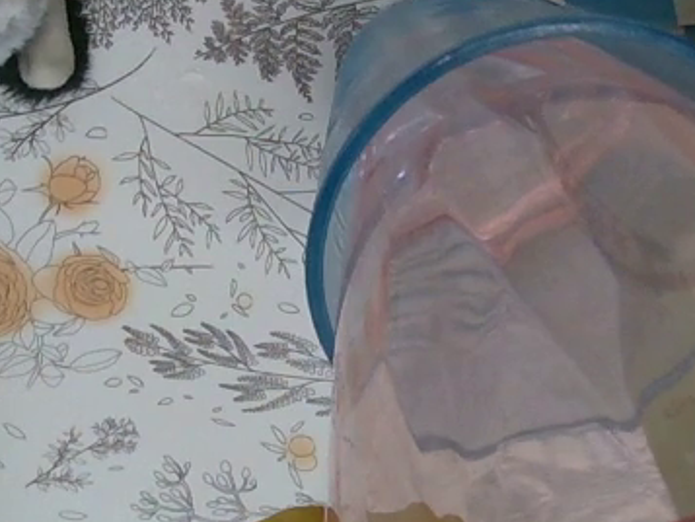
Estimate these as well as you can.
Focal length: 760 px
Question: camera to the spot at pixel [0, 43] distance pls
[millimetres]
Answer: It's about 211 millimetres away.

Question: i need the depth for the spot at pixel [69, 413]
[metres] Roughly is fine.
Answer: It's 0.30 metres away.

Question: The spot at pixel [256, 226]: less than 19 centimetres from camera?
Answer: No

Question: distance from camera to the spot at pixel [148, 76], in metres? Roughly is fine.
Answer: I'd say 0.25 metres.

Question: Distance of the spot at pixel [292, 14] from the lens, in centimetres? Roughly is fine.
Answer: Close to 25 centimetres.

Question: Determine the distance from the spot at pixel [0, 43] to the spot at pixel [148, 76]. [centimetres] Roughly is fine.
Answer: I get 5 centimetres.

